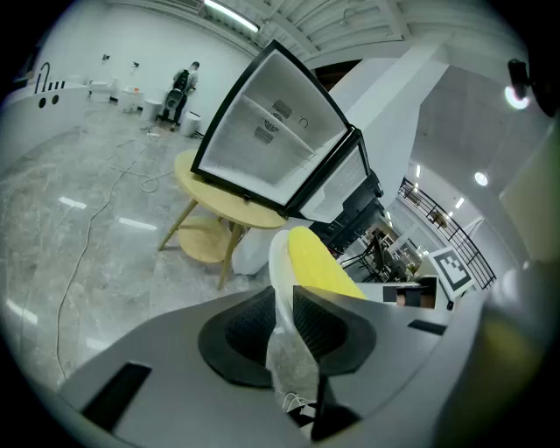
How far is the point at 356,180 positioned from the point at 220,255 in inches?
36.63

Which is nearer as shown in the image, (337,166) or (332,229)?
(337,166)

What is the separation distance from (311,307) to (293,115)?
0.71m

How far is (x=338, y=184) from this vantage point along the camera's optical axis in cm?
63.5

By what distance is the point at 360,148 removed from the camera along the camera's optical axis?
0.47 meters

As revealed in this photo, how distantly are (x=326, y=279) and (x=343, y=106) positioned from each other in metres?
1.03

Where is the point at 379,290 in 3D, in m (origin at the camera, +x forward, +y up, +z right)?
(0.123, -0.077, 0.112)

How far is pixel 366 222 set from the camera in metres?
1.79

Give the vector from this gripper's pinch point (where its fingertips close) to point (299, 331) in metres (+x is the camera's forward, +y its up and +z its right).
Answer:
(-0.021, -0.033, 0.007)

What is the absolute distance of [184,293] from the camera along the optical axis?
67.9 cm

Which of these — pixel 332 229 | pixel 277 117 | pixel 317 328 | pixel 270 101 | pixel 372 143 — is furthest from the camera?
pixel 332 229

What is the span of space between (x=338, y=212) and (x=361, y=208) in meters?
0.73

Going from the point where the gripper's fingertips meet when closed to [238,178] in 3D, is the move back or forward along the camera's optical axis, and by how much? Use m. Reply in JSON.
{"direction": "forward", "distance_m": 0.383}

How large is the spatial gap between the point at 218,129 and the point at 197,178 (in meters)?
0.19

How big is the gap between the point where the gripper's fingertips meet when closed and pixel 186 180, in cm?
45.1

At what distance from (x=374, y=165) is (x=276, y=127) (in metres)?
0.77

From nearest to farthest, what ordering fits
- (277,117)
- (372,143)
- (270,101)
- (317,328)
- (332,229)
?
(317,328) → (270,101) → (277,117) → (372,143) → (332,229)

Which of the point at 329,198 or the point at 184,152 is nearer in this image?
the point at 184,152

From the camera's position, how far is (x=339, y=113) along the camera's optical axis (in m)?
0.38

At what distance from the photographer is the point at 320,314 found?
0.07 meters

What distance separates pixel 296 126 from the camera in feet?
1.82

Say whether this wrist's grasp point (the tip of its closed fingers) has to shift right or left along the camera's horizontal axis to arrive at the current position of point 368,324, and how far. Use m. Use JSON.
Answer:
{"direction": "right", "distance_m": 0.031}

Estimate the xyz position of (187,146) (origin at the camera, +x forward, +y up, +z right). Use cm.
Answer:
(207.8, 152.1, -185.2)

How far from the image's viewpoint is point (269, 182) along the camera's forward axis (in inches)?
27.06

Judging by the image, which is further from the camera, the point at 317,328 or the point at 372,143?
the point at 372,143

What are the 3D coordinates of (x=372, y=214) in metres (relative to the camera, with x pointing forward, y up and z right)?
(1.705, 0.126, 1.313)

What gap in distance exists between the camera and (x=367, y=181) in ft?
3.39
